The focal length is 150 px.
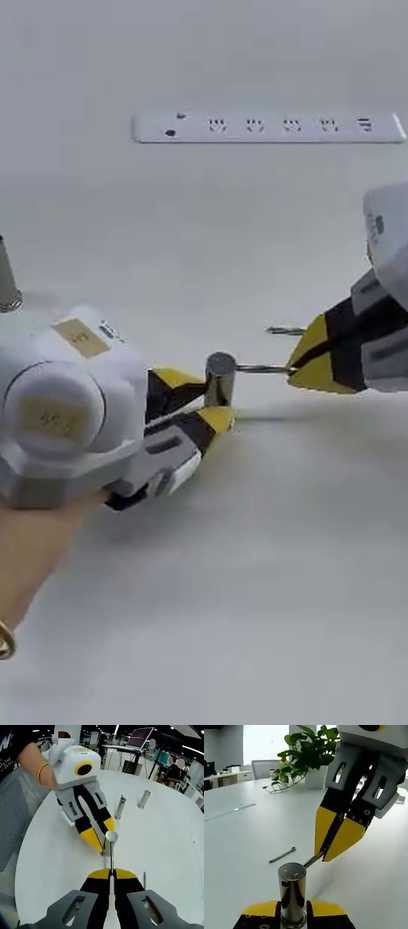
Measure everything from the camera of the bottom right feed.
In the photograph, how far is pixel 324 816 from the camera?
141 millimetres

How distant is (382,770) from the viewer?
0.13m

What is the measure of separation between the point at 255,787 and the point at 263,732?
335.2 cm

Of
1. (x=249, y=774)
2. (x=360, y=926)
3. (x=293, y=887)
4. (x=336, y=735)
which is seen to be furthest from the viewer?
(x=249, y=774)

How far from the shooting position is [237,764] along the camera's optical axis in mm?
4142

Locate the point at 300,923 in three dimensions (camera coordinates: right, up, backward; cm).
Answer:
(-0.3, -8.7, -11.5)

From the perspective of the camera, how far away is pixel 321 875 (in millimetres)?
187

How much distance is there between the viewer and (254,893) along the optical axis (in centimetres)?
15.1

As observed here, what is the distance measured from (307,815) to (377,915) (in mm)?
303

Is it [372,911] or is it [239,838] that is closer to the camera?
[372,911]

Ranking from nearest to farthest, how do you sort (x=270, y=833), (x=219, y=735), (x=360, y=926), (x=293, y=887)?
(x=293, y=887)
(x=360, y=926)
(x=270, y=833)
(x=219, y=735)

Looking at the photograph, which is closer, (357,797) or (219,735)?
(357,797)

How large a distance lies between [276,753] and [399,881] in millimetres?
3610

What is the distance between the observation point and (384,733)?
0.10m

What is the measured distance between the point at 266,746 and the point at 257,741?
0.41 m

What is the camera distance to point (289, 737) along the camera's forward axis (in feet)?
2.34

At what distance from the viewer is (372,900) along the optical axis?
5.77 inches

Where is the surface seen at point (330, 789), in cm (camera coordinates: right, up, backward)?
(2.4, 3.6, -14.4)

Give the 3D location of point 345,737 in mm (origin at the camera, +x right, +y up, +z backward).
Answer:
(43, 94, -135)

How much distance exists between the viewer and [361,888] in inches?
6.51

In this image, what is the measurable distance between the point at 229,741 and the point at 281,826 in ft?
17.55

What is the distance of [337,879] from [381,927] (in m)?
0.08

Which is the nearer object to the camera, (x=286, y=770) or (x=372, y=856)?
(x=372, y=856)
